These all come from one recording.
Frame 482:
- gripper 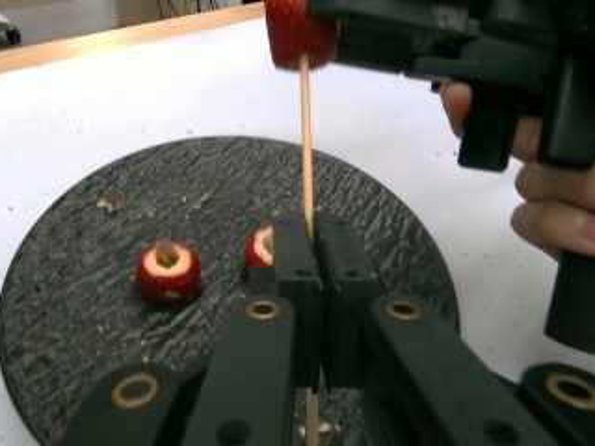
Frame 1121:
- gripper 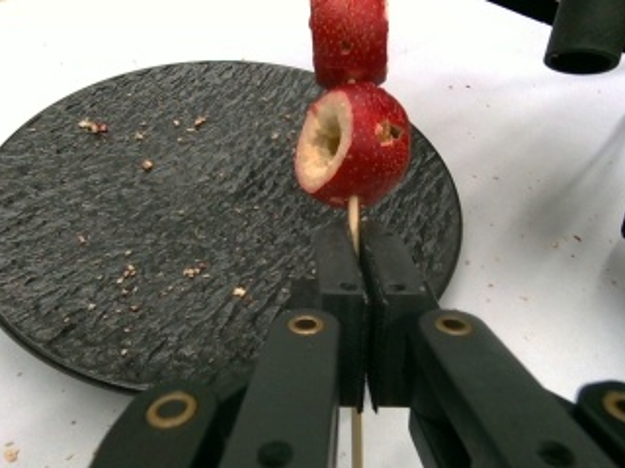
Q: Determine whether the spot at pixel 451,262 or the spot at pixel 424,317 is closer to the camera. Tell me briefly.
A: The spot at pixel 424,317 is nearer.
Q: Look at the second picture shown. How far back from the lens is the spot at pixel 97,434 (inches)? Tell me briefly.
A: Close to 5.3 in.
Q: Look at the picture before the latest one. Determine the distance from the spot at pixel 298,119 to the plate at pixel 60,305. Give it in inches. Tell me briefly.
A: Around 9.1 in.
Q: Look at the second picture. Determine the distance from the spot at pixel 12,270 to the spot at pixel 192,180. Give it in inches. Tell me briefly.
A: It's about 3.3 in.
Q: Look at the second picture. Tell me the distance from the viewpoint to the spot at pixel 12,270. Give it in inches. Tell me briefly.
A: Depth: 5.9 in.
